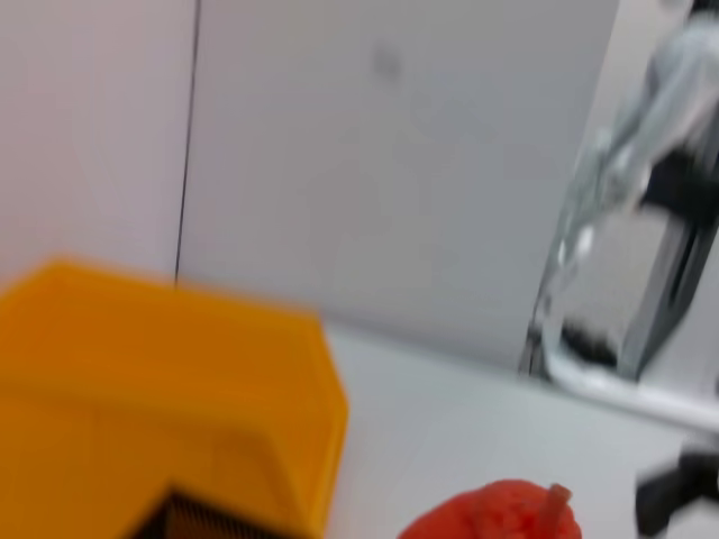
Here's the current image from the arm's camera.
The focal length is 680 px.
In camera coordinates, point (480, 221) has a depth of 53.8 centimetres.
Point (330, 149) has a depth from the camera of 55.8 centimetres.
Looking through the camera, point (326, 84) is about 54.9 centimetres away.
